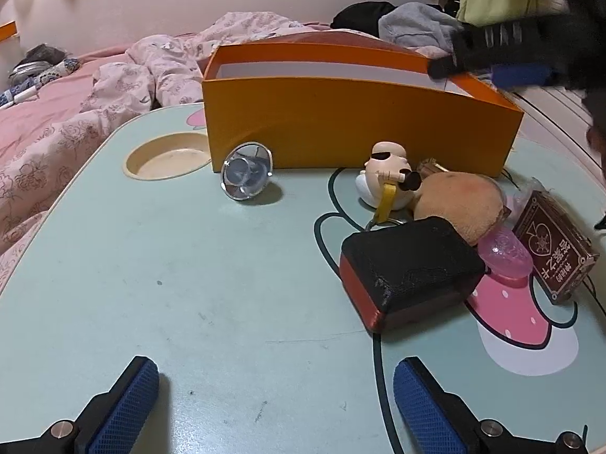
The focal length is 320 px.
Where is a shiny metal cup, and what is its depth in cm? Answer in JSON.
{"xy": [247, 177], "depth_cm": 17.5}
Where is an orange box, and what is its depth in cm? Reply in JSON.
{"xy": [359, 126], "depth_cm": 18.1}
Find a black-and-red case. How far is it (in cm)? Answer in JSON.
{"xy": [407, 268], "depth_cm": 11.8}
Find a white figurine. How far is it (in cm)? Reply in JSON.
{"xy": [386, 173], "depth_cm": 15.9}
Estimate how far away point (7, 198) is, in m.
0.244
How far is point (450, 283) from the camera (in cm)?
11.7
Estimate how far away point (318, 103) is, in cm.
17.0
